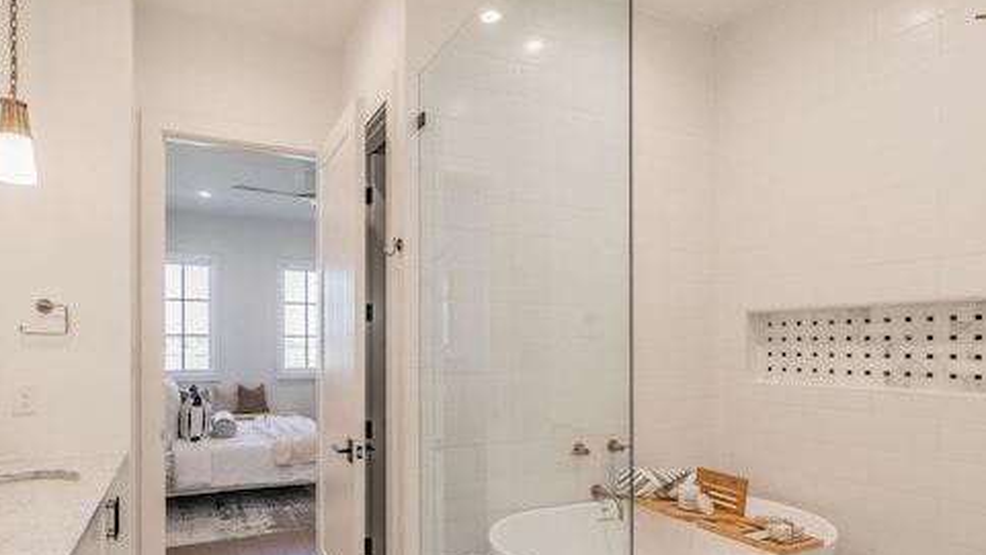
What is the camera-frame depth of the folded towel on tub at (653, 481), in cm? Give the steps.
Opposite edges: (617, 476), (691, 476)
True size across the line of sight ~ 34.6 cm
Size in the image = 691 - 617 = 74 px
Focal length ~ 570 px
Distance from the camera = focal length * true size / size in the image = 570 * 34.6 / 74 = 266.5 cm
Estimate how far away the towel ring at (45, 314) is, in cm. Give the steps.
Opposite edges: (17, 327), (70, 327)
True size across the line of sight ~ 20.6 cm
Size in the image = 70 - 17 = 53 px
Distance from the camera = focal length * true size / size in the image = 570 * 20.6 / 53 = 221.5 cm
